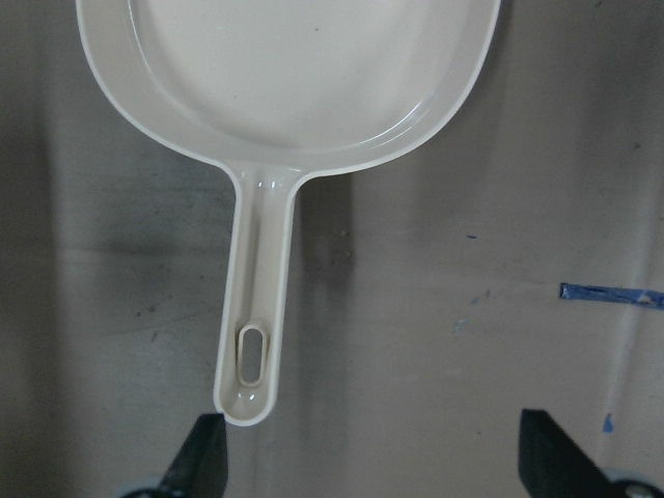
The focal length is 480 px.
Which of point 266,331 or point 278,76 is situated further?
point 278,76

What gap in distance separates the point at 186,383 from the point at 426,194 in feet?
0.698

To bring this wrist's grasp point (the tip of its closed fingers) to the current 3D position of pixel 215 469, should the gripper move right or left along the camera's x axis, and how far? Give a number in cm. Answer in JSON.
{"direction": "left", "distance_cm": 4.5}

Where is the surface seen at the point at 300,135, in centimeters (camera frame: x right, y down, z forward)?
(-2.2, -7.3, 30.9)

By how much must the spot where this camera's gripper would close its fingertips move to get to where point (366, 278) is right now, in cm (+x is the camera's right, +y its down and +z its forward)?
(1.0, -3.8, 16.6)

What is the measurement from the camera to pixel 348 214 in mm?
318

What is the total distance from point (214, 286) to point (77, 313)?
98 millimetres

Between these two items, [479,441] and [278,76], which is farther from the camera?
[479,441]

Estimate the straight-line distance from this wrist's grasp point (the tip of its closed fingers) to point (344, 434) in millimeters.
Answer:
203

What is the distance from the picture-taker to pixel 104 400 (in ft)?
1.135

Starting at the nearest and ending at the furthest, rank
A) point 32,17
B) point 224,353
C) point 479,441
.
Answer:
1. point 224,353
2. point 32,17
3. point 479,441

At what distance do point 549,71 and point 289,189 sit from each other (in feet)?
0.604

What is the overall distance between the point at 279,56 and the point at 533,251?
0.207 m

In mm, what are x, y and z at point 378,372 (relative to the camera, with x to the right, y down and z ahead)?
(31, 87, 339)

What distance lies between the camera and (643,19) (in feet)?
0.963

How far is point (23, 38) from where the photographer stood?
30.1cm

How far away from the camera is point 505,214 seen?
31.7 centimetres

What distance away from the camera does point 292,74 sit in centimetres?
30.2

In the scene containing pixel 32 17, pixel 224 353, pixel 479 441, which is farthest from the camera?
pixel 479 441

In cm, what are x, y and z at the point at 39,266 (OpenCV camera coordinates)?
(-20.1, 1.2, 32.8)

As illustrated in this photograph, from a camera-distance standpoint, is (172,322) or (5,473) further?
(5,473)

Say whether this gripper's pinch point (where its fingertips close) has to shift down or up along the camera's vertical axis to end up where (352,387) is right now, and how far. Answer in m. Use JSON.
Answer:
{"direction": "down", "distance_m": 0.040}

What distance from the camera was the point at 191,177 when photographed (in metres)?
0.316

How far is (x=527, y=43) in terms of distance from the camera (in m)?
0.297

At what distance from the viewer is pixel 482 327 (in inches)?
13.04

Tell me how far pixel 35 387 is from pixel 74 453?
0.057 meters

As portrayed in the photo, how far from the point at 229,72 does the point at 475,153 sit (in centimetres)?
16.4
